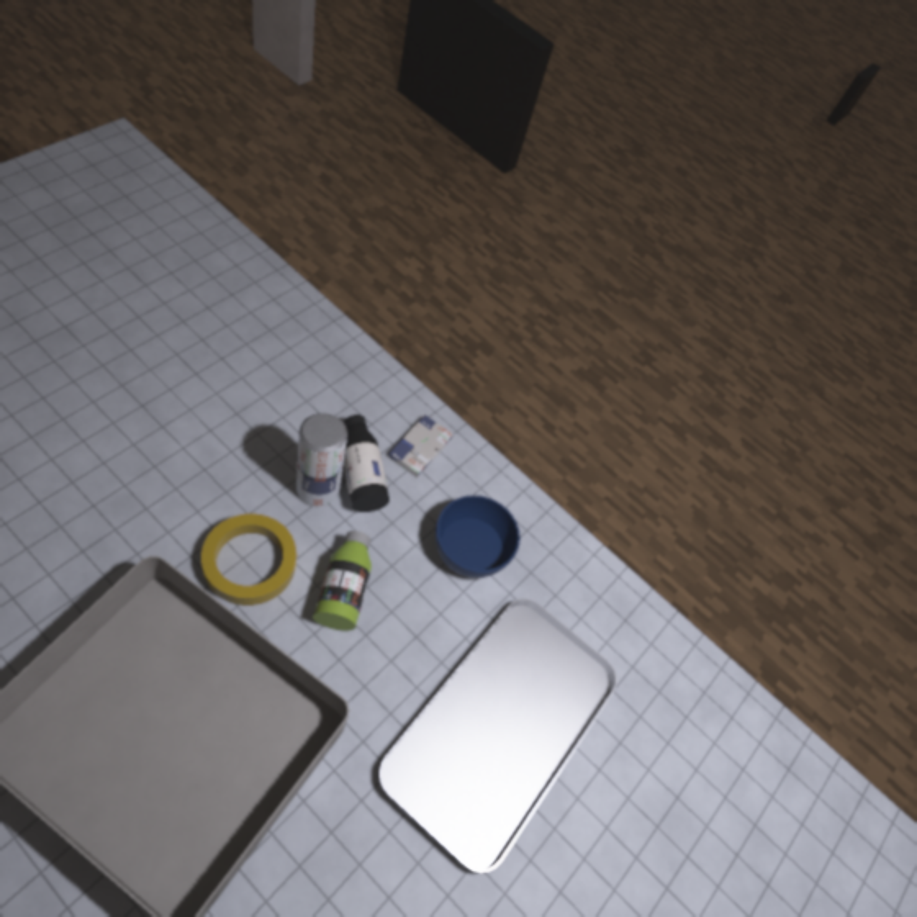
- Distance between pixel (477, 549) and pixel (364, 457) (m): 0.18
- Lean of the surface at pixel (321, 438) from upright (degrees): 89
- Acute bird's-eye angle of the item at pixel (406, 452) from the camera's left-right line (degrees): 56
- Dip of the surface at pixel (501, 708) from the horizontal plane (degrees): 0
